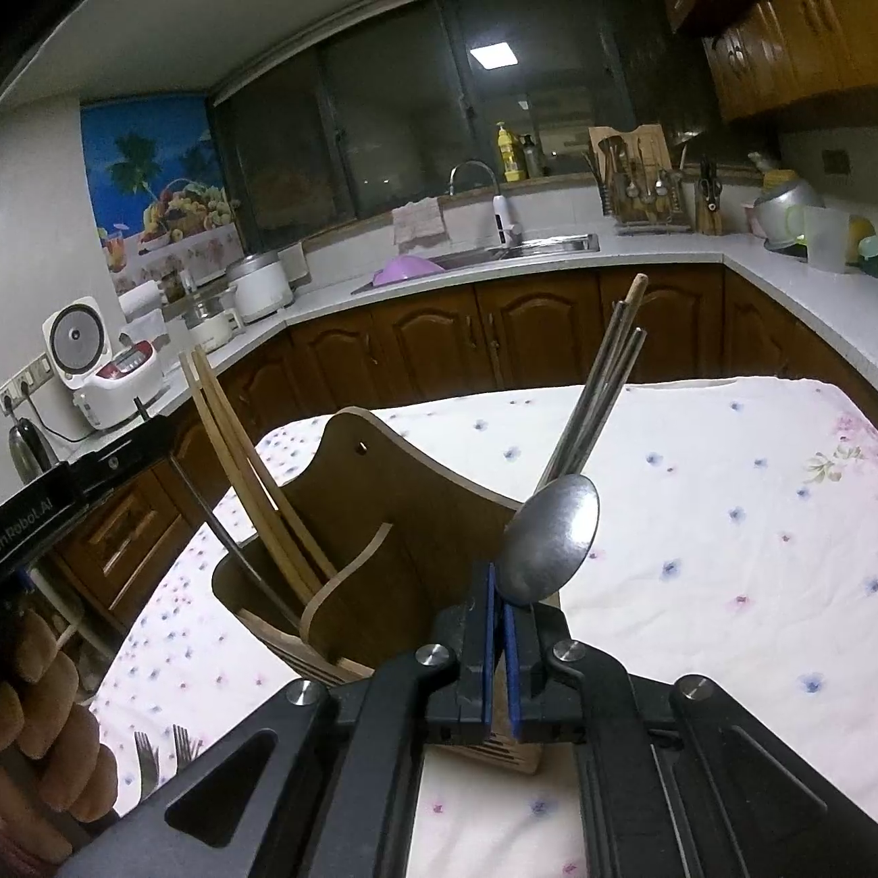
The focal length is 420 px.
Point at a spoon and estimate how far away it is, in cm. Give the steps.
Location: (548, 537)
Edges: (502, 596), (592, 484)
Size in pixels = sqrt((592 - 502)^2 + (596 - 484)^2) = 144 px
Physical size: about 3.6 cm
Depth = focal length * physical size / size in pixels = 420 * 3.6 / 144 = 10.5 cm
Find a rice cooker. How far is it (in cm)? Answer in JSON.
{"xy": [259, 279], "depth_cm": 136.8}
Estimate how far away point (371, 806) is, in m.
0.042
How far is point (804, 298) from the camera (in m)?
0.529
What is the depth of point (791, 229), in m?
0.733
